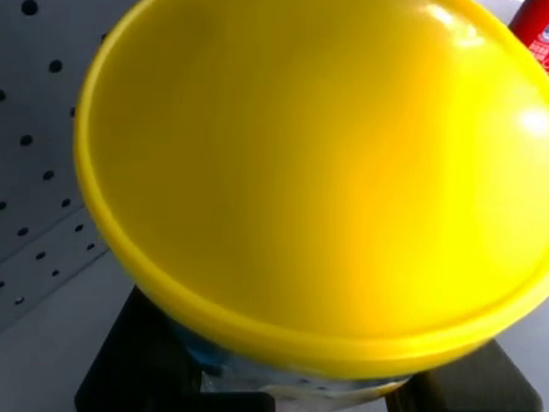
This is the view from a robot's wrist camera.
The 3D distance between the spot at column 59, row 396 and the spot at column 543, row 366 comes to 272 mm.
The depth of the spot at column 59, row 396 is 217 mm.
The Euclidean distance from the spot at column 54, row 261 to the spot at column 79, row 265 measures 20 mm.
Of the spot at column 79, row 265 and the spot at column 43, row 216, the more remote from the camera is the spot at column 79, row 265.
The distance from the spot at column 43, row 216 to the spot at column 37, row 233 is 10 mm.
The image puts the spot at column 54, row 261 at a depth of 240 mm.
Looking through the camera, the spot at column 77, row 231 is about 245 mm away.
